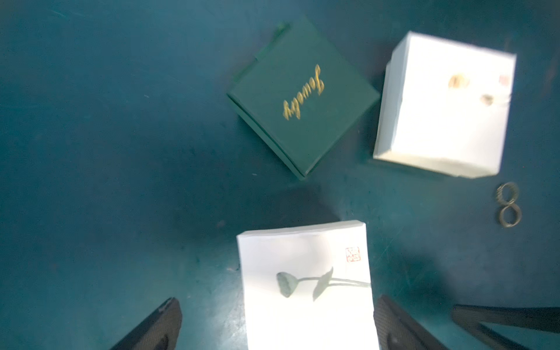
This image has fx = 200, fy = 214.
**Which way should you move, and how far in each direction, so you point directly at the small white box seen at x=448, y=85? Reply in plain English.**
Depth aside, aligning with the small white box seen at x=448, y=85 needs a move of 132 mm to the right and 85 mm up.

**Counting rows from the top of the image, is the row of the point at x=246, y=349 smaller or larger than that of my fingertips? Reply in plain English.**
The row number is larger for the point at x=246, y=349.

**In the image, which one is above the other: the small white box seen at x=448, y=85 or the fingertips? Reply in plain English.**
In the image, the small white box seen at x=448, y=85 is above the fingertips.

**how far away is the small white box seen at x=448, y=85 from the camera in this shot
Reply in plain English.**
The distance between the lens and the small white box seen at x=448, y=85 is 151 mm.

